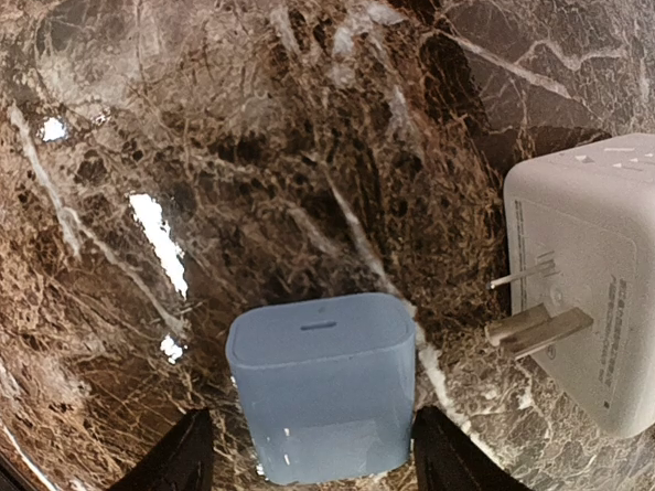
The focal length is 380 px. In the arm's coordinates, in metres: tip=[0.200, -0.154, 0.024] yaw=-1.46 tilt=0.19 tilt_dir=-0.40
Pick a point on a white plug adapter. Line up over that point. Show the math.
White plug adapter: at (588, 206)
Spot straight below the gripper: (317, 427)
Gap right in the image ≈ 0.049 m
Gap up in the image ≈ 0.064 m
Image right, in the arm's axes = (cos(yaw), sin(yaw)) = (cos(-1.46), sin(-1.46)) = (0.111, -0.994)
Image up, in the arm's axes = (-sin(yaw), cos(yaw)) = (0.994, 0.111)
Move = gap right × image right + gap up × image up = 0.049 × (0.111, -0.994) + 0.064 × (0.994, 0.111) = (0.069, -0.042) m
Target = tip + move = (0.200, -0.154) + (0.069, -0.042) = (0.269, -0.196) m
Distance to move = √(0.069² + (-0.042)²) = 0.081 m
Lined up to begin with (within 0.02 m)? 0.081 ≥ 0.02, so no
